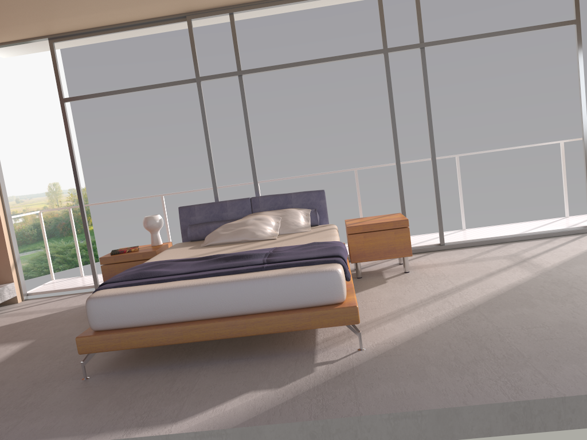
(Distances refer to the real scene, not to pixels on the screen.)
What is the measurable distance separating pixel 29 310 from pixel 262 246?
10.3 ft

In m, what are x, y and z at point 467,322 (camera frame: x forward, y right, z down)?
(3.64, 1.24, 0.74)

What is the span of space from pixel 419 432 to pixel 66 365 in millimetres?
2719

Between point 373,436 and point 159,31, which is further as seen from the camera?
point 159,31

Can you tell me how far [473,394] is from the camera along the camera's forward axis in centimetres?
262

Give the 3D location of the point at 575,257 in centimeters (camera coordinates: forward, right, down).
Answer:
(497, 276, 37)

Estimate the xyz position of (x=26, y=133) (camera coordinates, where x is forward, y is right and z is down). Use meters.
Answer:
(22.35, -11.73, -3.79)

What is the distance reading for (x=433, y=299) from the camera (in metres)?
4.28

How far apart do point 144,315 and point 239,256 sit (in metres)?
0.84

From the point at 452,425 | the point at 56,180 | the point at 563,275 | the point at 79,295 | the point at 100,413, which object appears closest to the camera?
the point at 452,425

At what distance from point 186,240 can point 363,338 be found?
2845 millimetres

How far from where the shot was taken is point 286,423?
8.51 ft

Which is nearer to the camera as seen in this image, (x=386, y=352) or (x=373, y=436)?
(x=373, y=436)

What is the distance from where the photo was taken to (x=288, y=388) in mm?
2988

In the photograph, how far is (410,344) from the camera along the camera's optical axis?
338cm

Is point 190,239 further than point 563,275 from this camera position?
Yes

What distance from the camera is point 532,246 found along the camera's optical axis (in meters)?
5.68

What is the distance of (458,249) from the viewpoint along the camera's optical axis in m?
6.03

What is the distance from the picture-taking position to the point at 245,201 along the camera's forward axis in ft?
18.8

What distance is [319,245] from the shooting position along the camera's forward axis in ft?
13.4

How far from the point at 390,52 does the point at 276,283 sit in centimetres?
358

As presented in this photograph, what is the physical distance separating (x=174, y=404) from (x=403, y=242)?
297 cm

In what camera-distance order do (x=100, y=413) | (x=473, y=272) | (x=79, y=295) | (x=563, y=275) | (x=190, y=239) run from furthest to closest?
(x=79, y=295), (x=190, y=239), (x=473, y=272), (x=563, y=275), (x=100, y=413)
